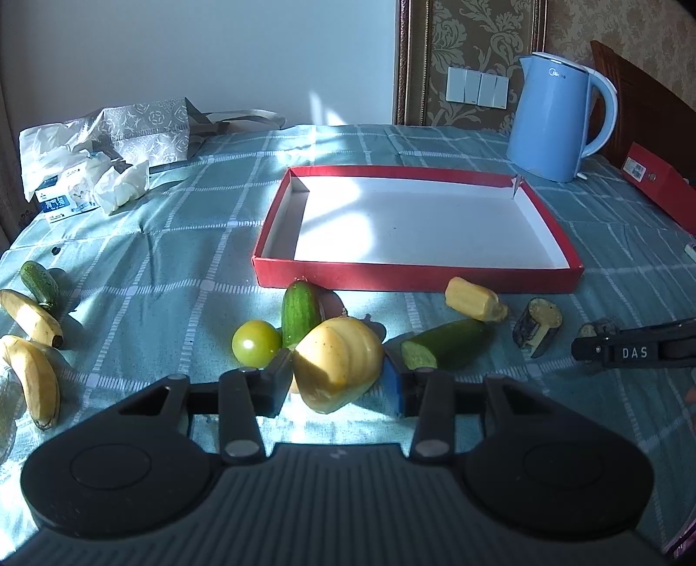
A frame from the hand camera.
the ridged yellow fruit seen at 337,362 real width ... 42 mm
depth at the ridged yellow fruit seen at 337,362 ... 135 mm
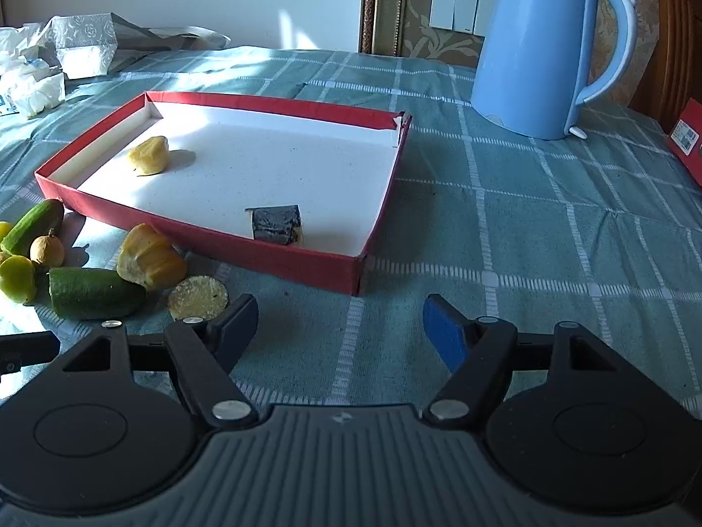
the dark chunk seen at 276,225 real width ... 30 mm
depth at the dark chunk seen at 276,225 ... 225 mm
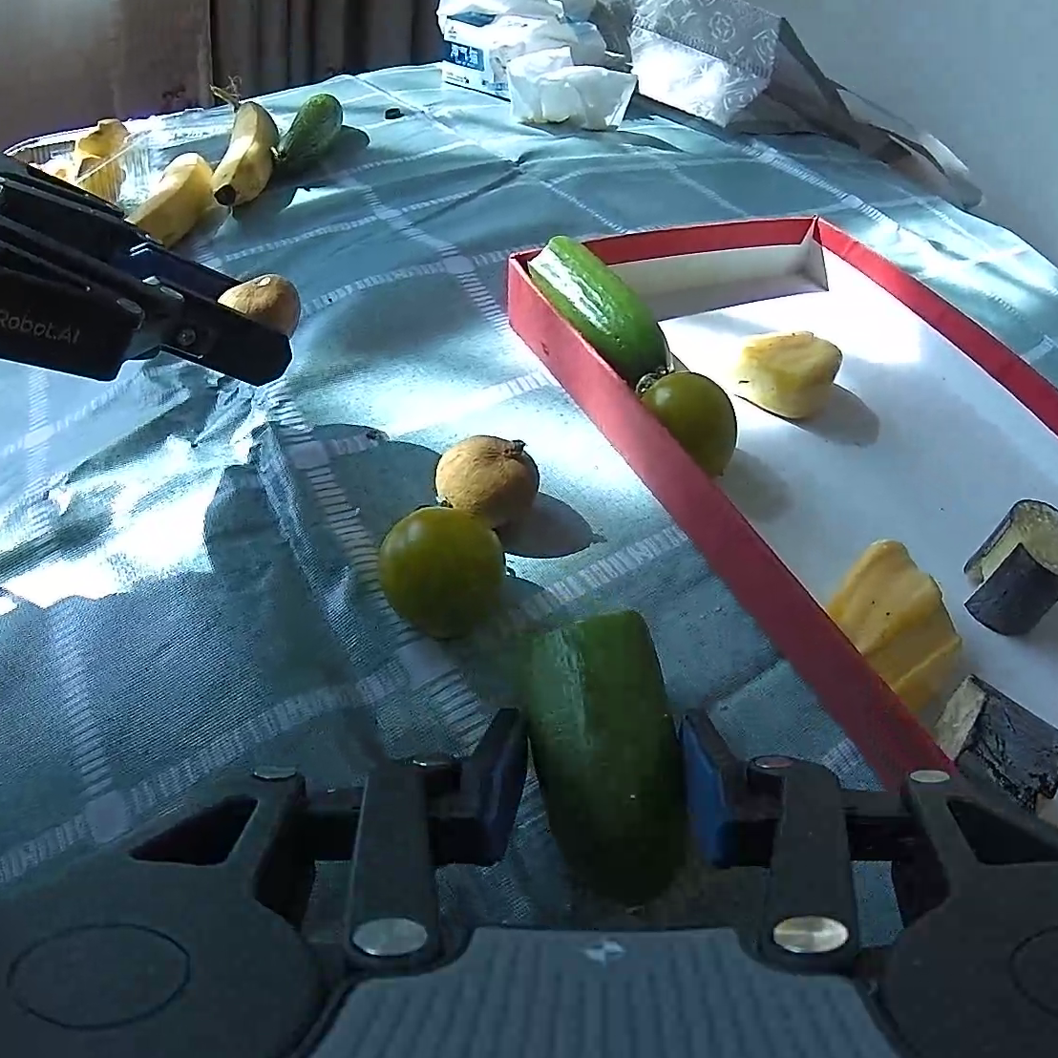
the green round fruit seen at 441,560 real width ... 35 mm
depth at the green round fruit seen at 441,560 ... 180 mm
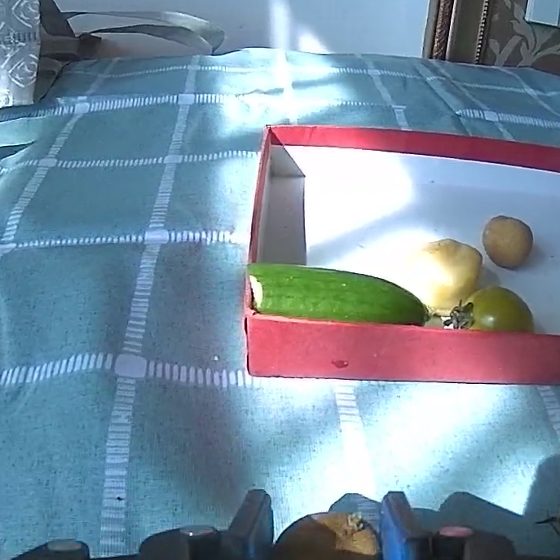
depth at the small brown round fruit seen at 504,237 ... 308 mm
